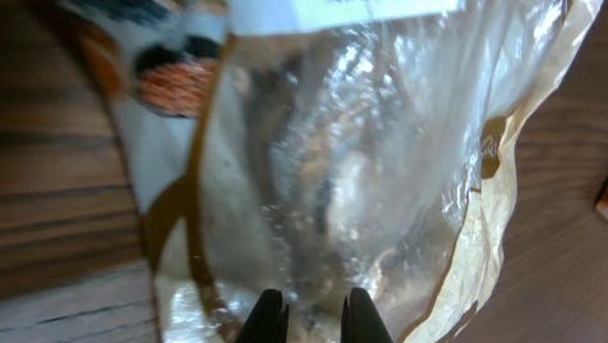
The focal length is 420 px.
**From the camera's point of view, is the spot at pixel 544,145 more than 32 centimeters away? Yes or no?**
No.

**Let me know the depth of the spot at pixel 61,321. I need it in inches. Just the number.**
3.5

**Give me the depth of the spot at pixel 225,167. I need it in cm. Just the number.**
9.1

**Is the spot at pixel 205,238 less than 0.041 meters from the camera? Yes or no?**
No.

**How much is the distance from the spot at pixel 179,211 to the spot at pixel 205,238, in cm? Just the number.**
0.9

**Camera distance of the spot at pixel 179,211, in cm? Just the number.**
9.3

